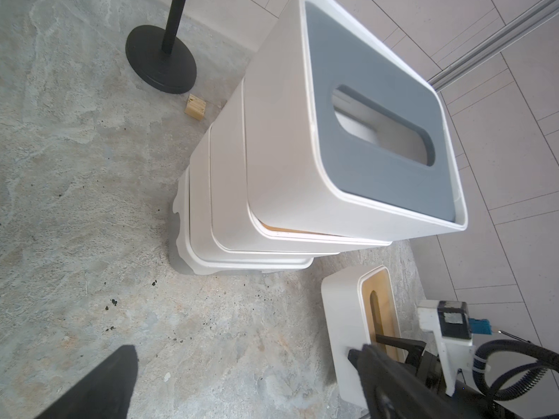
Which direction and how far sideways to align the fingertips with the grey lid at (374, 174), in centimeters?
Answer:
Right: 7.4 centimeters
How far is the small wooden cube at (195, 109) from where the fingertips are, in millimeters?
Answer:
376 millimeters
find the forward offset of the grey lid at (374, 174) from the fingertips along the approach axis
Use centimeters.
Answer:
7.4 centimeters
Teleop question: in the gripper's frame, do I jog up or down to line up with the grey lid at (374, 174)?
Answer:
Up
